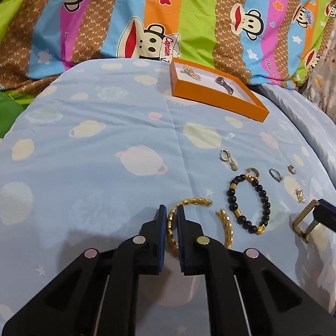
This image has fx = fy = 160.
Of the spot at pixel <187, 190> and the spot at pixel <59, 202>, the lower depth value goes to the spot at pixel <59, 202>.
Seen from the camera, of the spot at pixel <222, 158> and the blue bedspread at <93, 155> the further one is the spot at pixel <222, 158>.
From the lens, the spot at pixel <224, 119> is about 24.7 cm away.
